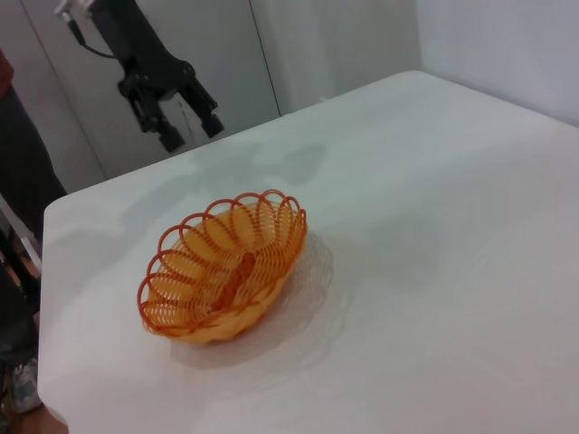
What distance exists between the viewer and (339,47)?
4.067 feet

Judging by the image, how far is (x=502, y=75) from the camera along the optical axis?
72.3cm

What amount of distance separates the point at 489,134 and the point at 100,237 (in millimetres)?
461

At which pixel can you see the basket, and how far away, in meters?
[225, 272], 0.504 meters

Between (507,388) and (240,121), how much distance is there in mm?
1830

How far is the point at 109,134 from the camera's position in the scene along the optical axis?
199.3 cm

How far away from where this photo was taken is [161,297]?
471 mm

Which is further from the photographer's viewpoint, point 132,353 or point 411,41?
point 411,41

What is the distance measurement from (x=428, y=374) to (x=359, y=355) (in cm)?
5.1

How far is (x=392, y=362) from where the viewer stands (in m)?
0.39

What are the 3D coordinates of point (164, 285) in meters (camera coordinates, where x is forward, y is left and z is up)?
(0.487, 0.117, -0.059)

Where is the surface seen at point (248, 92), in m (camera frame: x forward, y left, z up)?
(2.034, 0.175, 0.469)

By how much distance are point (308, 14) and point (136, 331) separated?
3.616 ft

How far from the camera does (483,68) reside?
2.480 ft

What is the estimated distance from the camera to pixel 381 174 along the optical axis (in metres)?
0.61

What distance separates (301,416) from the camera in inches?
14.32

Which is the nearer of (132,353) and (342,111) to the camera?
(132,353)

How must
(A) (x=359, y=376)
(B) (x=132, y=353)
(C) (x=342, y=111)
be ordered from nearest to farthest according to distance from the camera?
(A) (x=359, y=376)
(B) (x=132, y=353)
(C) (x=342, y=111)
